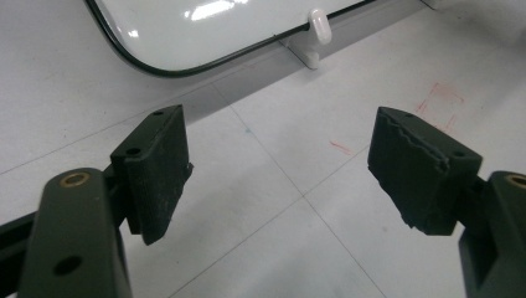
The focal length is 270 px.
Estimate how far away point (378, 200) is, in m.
0.154
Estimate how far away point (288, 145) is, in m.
0.162
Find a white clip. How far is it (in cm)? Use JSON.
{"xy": [302, 42], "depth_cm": 18.8}
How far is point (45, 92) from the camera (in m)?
0.153
